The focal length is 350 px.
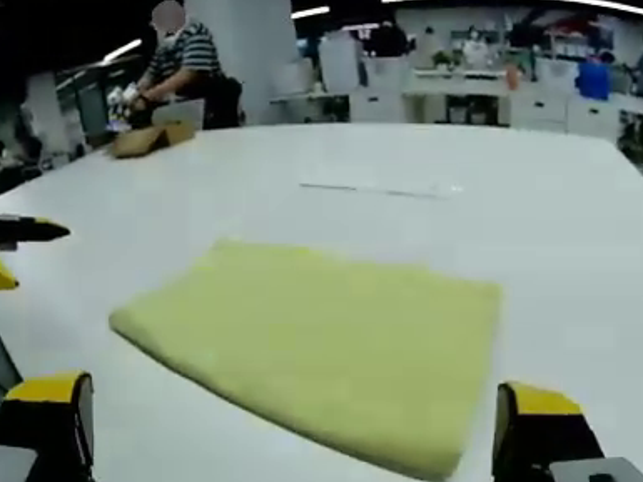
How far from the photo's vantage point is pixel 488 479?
0.168 metres

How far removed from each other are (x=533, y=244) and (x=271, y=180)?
509mm

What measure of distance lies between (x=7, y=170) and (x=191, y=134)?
3.712 metres

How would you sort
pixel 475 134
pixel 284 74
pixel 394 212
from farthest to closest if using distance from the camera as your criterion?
pixel 284 74
pixel 475 134
pixel 394 212

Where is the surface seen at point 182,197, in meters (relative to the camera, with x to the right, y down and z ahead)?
(-0.289, -0.089, 0.699)

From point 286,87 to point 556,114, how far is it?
6.990 ft

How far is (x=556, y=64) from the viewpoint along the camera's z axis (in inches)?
69.00

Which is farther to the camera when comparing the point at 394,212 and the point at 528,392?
the point at 394,212

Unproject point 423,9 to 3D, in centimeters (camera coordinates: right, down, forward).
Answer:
(169.3, -358.0, 453.7)

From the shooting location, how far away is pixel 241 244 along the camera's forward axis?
0.472m

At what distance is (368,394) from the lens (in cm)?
24.7

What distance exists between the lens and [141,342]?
1.030 ft

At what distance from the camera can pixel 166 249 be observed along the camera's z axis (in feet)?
1.623

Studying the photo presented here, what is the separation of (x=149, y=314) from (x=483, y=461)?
34.9cm

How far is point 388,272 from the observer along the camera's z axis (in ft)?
1.233

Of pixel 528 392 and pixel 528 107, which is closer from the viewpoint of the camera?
pixel 528 392

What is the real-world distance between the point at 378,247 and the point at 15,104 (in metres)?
5.384

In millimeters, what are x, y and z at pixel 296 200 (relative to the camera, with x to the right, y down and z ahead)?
(-42, -68, 603)

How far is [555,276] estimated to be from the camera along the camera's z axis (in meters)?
0.318

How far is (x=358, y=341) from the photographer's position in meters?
0.297

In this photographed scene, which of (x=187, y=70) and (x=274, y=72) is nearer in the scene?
(x=187, y=70)

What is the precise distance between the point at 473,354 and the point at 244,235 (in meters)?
0.353

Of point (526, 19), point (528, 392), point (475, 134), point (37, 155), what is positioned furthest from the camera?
point (526, 19)
